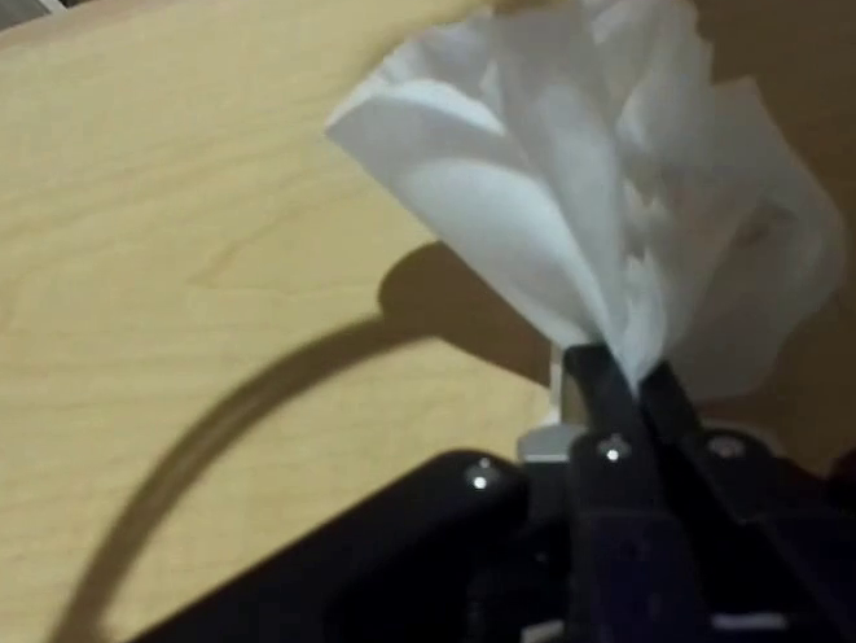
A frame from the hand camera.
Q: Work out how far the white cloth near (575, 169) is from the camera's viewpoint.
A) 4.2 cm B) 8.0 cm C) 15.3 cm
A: C
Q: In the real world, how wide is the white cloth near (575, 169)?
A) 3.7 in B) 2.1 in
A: B
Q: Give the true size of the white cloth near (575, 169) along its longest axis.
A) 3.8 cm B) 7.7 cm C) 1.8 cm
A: B
